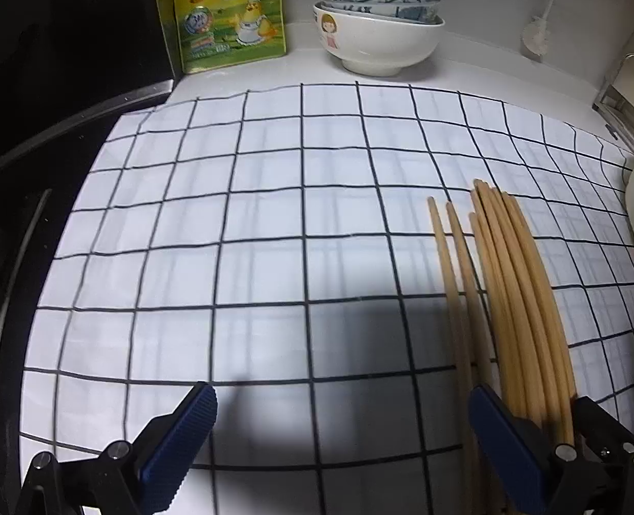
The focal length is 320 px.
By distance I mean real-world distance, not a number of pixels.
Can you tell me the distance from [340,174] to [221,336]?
124 millimetres

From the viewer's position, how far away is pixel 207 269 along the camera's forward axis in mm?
164

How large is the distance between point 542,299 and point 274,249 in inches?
6.14

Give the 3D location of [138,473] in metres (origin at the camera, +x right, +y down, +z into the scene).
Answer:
(-0.047, 0.051, 0.055)

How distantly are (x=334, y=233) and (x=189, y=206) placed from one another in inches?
3.72

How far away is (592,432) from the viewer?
0.085 metres

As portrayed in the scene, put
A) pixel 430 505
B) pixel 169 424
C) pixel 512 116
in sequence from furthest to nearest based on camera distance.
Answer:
1. pixel 512 116
2. pixel 430 505
3. pixel 169 424

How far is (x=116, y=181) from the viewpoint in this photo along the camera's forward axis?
0.201 metres

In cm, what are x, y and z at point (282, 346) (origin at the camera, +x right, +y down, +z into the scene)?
(-1.7, 4.1, 14.1)

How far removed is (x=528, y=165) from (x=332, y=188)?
0.179 meters

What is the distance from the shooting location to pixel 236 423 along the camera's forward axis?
12.1 cm

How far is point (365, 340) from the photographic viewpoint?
0.142 m

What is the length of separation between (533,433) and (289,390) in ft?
0.329

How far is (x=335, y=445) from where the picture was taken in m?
0.116

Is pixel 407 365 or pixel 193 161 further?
pixel 193 161

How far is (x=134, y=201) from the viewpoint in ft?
0.632

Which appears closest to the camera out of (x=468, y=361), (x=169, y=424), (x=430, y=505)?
(x=169, y=424)

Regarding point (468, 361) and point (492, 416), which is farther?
point (468, 361)

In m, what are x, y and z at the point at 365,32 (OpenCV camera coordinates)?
(0.037, -0.206, 0.228)

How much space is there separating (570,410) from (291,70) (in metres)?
0.381

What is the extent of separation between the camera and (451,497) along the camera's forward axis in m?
0.099

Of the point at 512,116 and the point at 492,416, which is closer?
the point at 492,416

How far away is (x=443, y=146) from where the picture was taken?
22.2 centimetres
